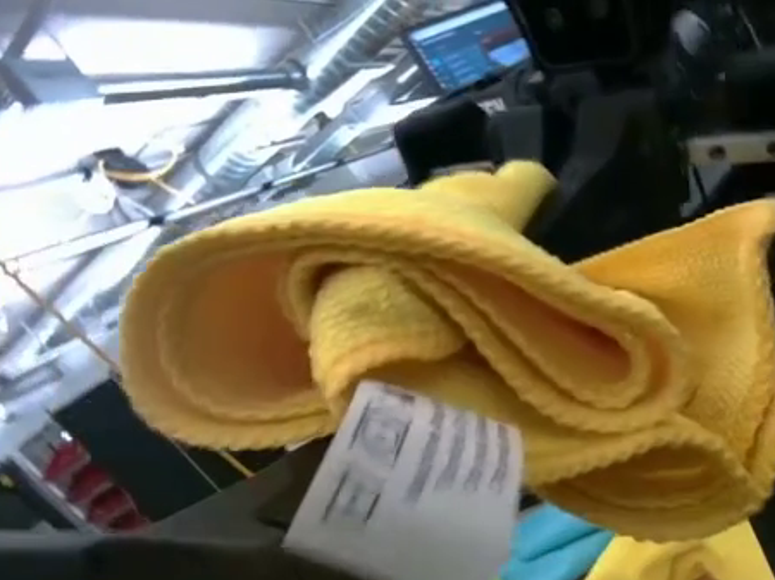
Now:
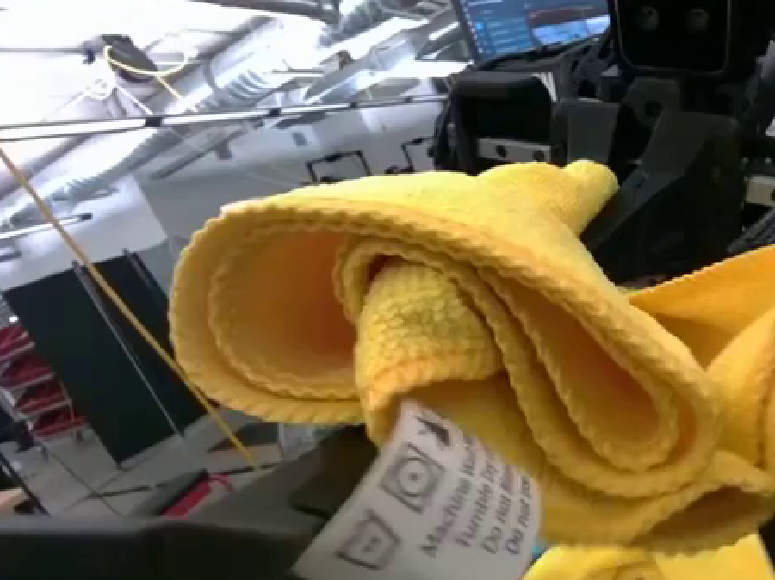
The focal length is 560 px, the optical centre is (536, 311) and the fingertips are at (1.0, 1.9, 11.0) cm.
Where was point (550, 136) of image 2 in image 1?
[489, 151]
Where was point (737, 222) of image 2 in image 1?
[683, 188]
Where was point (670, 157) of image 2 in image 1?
[597, 142]
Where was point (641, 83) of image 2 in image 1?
[561, 81]
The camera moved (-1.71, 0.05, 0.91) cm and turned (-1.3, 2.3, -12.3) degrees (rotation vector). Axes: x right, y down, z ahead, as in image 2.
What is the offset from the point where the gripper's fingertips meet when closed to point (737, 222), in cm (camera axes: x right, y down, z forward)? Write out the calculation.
Same point in image 1: (683, 188)
Lens distortion: small
Without the rotation = (683, 188) rotated by (1.3, -2.3, 12.3) degrees = (684, 208)
Parallax in x = 684 − 737 = -53 px
Pixels from centre = 684 − 536 = 148 px
Depth = (focal length × move right − pixels from centre × move ahead) / parallax = (560 × (-1.71) − 148 × 0.91) / (-53) = (-957.6 − 134.68) / (-53) = -1092.28 / (-53) = 20.6 cm
Right of the camera = (x − centre x) × depth / focal length = (737 − 536) × 20.6 / 560 = 7.4 cm
Down from the camera = (y − centre y) × depth / focal length = (222 − 311) × 20.6 / 560 = -3.3 cm
From the fingertips = (right, down, depth) − fingertips = (7.4, -3.3, 20.6) − (1.0, 1.9, 11.0) = (6.4, -5.2, 9.6) cm
Between the fingers? no
